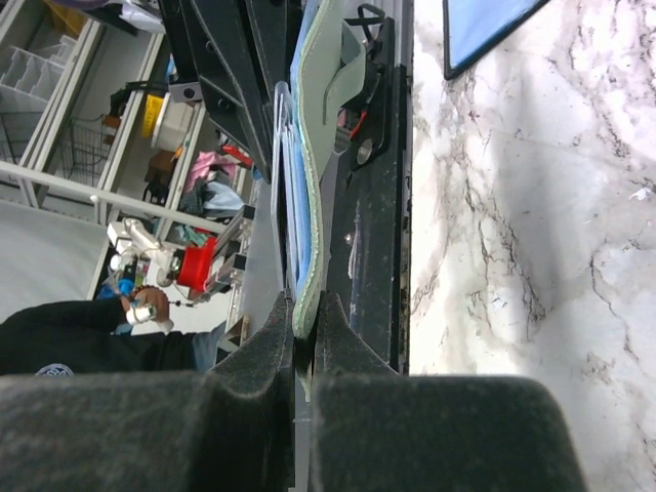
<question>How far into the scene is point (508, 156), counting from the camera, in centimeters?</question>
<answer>Estimated at 27.3cm.</answer>
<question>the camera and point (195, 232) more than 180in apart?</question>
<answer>nope</answer>
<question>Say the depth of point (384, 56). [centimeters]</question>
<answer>Point (384, 56) sits about 47.6cm away.</answer>
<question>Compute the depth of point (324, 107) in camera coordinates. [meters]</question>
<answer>Estimated at 0.150m.</answer>
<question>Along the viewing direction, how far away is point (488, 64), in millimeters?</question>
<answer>The camera is 316mm from point (488, 64).</answer>
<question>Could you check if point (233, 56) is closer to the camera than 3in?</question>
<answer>nope</answer>
